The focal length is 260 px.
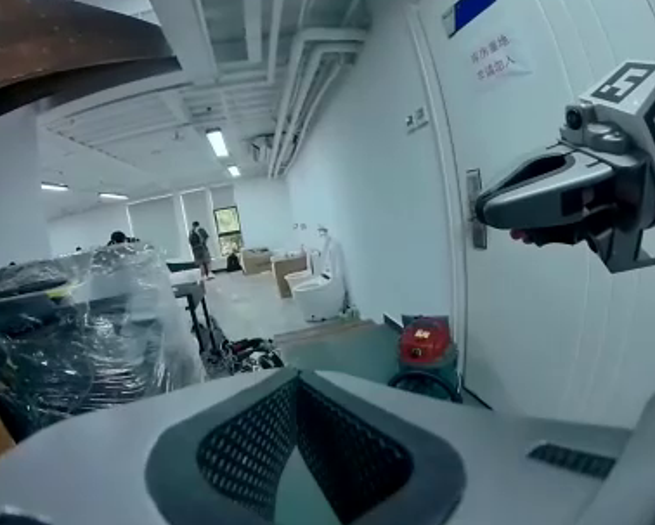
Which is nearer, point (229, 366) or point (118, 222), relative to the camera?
point (229, 366)

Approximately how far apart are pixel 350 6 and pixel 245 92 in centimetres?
188.9

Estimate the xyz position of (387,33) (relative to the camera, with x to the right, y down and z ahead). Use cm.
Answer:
(40.9, -140.2, 127.8)

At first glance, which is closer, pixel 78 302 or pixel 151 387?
pixel 78 302

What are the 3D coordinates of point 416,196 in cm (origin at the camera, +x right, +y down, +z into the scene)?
(55.6, -40.1, 156.0)

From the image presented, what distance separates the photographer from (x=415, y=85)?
1243 mm

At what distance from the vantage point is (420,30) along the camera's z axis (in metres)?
1.016

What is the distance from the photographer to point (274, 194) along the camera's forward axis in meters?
5.051

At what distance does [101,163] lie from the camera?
3.239m

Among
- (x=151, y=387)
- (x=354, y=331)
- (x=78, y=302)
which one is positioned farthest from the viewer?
(x=354, y=331)

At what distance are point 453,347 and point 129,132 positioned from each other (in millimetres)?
4180

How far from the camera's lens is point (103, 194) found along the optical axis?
12.781 feet

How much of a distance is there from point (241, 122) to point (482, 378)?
13.911ft

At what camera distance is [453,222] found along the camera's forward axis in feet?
4.155

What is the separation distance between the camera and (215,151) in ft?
11.796

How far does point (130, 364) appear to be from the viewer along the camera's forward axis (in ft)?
1.827

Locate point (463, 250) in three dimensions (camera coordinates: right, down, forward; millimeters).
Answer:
(679, -54, 1245)

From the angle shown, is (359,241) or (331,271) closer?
(359,241)

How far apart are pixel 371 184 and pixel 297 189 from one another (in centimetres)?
281.4

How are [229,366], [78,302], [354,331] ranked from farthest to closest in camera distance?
[354,331] → [229,366] → [78,302]

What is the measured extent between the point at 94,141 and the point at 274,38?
309.5 centimetres

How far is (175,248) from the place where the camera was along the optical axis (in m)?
4.746

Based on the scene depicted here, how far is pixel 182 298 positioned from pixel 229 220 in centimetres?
286.5
